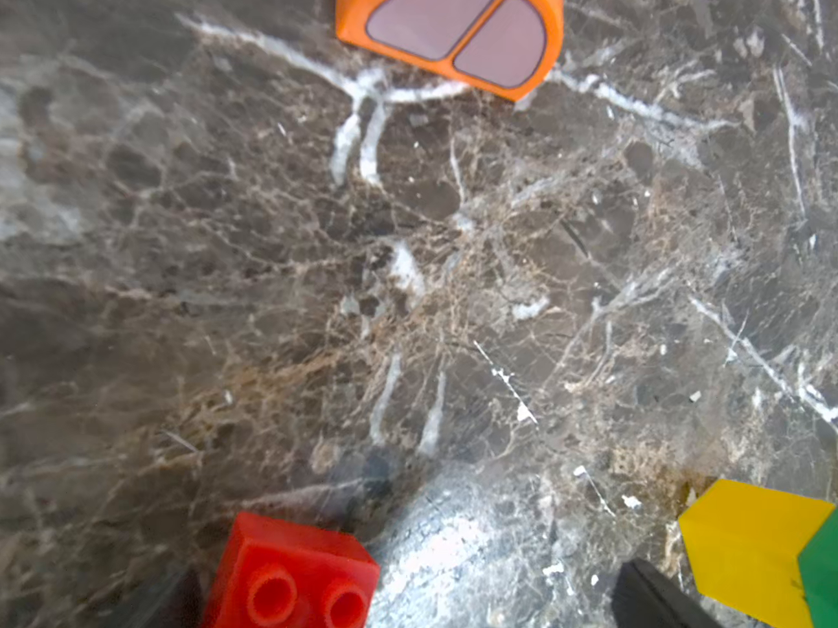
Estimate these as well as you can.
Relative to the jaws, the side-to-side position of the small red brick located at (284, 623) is 0.9 in left.
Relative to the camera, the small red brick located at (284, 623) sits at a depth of 3.3 in.
